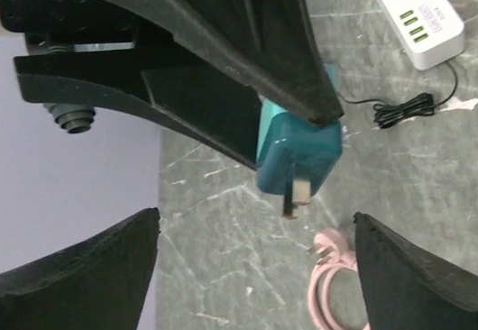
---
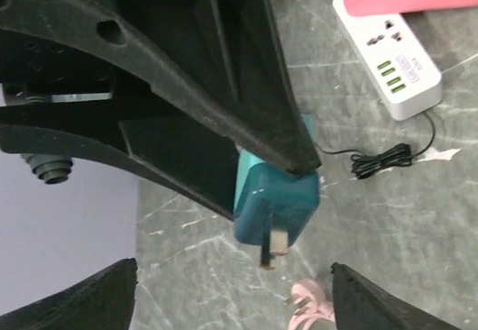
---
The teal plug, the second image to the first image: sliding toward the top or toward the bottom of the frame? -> toward the top
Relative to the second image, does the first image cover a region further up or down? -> down
